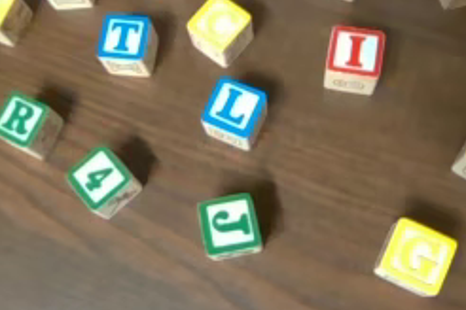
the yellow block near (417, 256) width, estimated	3.0cm
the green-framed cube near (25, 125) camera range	38.1cm
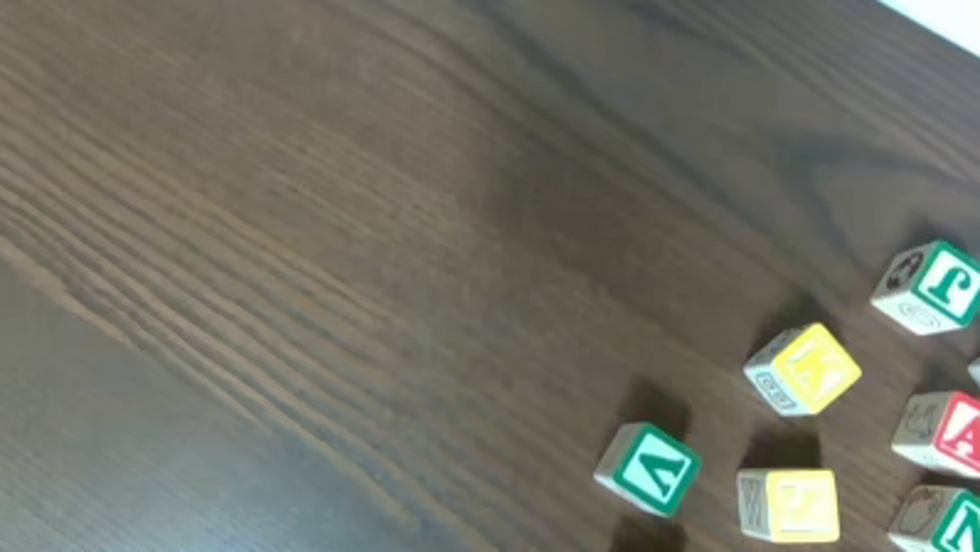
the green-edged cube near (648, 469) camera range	34.5cm
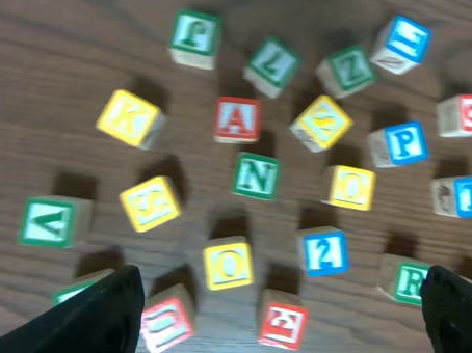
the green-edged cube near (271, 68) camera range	24.5cm
